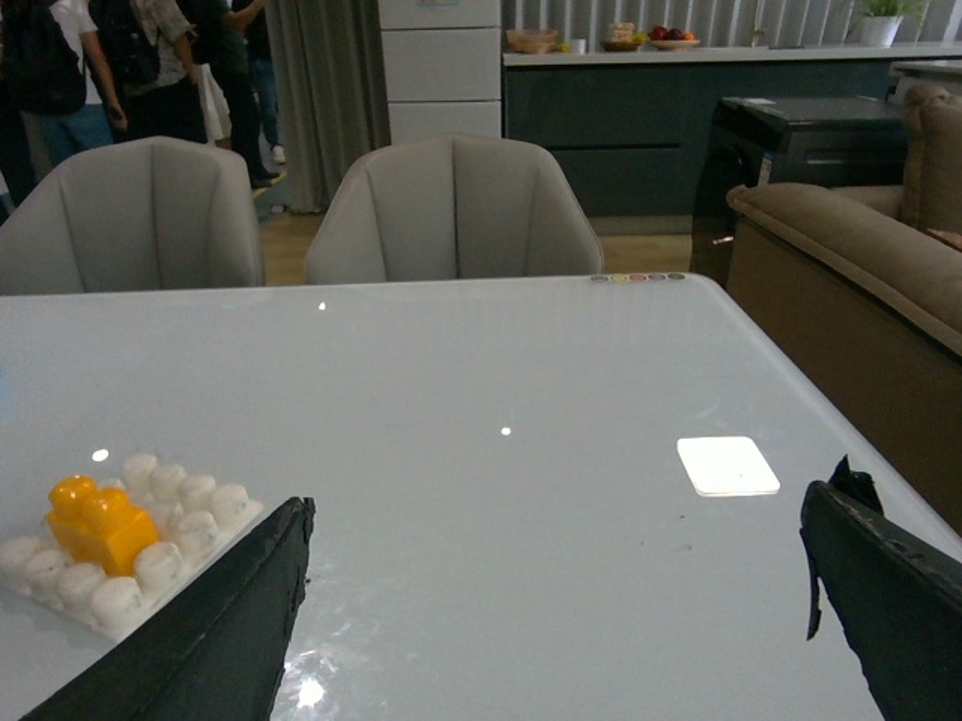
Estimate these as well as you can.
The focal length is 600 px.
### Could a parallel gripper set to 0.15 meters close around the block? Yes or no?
yes

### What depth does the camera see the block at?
0.381 meters

